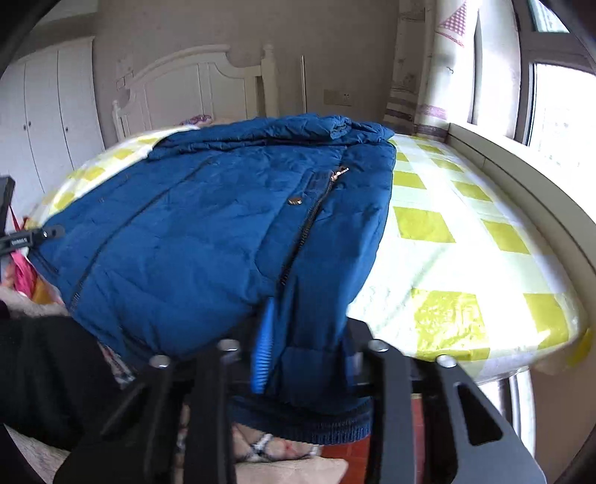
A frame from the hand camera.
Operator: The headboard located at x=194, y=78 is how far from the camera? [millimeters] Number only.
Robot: 1028
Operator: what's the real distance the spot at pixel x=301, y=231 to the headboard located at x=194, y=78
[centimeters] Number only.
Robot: 148.6
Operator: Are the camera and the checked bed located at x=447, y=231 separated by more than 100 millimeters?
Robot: yes
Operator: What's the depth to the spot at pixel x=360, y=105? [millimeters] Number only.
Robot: 1039
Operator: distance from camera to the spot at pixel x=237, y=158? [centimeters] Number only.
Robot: 29.4
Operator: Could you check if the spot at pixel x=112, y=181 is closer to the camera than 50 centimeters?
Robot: yes
